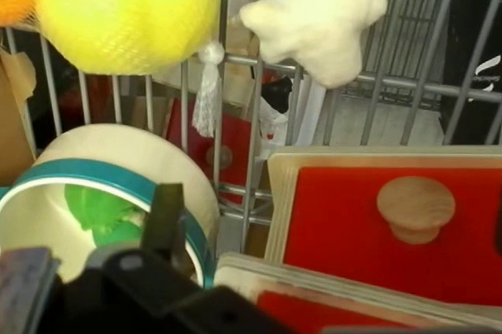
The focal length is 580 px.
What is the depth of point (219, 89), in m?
0.289
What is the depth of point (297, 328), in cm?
20.5
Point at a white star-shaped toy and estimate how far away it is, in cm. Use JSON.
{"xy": [315, 16], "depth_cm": 24.0}
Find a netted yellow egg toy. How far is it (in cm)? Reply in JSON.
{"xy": [130, 0], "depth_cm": 23.3}
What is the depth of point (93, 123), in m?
0.347
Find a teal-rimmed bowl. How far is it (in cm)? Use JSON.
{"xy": [44, 222], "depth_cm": 36.5}
